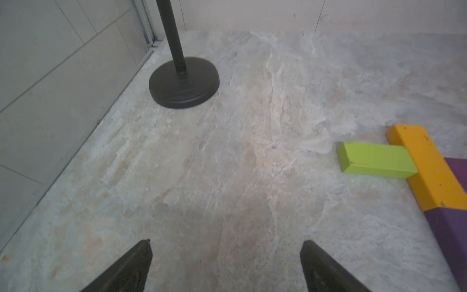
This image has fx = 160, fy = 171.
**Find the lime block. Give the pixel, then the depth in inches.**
<374, 160>, 6.2 inches

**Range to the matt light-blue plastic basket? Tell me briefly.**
This photo doesn't show any matt light-blue plastic basket.

